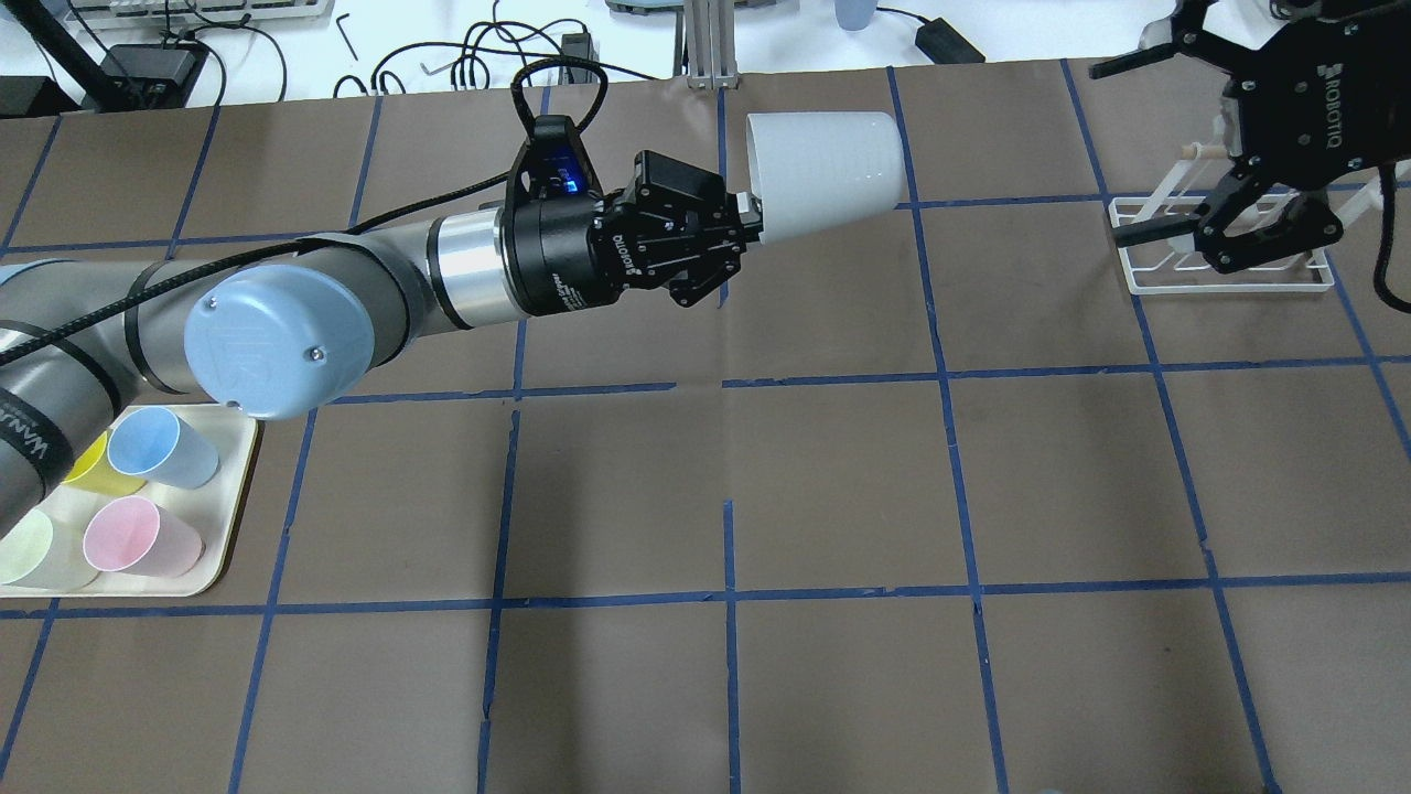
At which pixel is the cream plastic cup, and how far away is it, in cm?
(60, 561), 77.8 cm
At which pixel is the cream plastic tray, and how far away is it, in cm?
(214, 508), 85.2 cm
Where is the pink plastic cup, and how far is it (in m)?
(127, 534), 0.805 m
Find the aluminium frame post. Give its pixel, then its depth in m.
(711, 43), 0.997 m
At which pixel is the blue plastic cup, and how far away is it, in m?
(154, 443), 0.850 m
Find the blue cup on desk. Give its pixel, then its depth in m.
(852, 14), 1.179 m
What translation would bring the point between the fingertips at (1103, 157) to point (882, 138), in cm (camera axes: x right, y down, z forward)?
-12.3, -1.1, 0.1
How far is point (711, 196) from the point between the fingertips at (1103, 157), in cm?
22.1
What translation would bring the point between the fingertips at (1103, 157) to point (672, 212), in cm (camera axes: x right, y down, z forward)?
-24.2, 1.8, 5.2
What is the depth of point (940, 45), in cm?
115.3
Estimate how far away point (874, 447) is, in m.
0.84
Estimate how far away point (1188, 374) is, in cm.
86.3
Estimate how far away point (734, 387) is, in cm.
87.9
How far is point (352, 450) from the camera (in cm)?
87.3
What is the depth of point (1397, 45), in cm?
34.7
